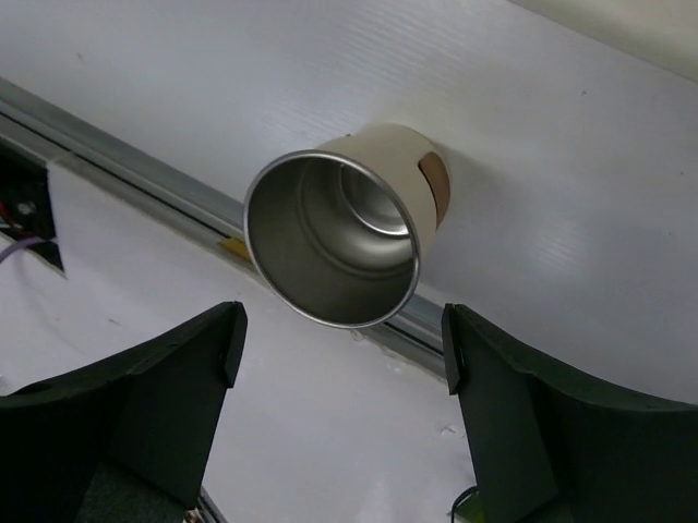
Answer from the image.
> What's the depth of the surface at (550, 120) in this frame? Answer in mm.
191 mm, roughly.
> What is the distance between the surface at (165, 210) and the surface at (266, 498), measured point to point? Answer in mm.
Straight line: 324 mm.
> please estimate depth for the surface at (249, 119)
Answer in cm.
Roughly 25 cm.
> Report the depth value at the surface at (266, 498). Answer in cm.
About 45 cm.
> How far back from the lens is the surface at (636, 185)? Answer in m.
That's 0.19 m.
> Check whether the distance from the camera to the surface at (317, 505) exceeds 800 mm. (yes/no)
No
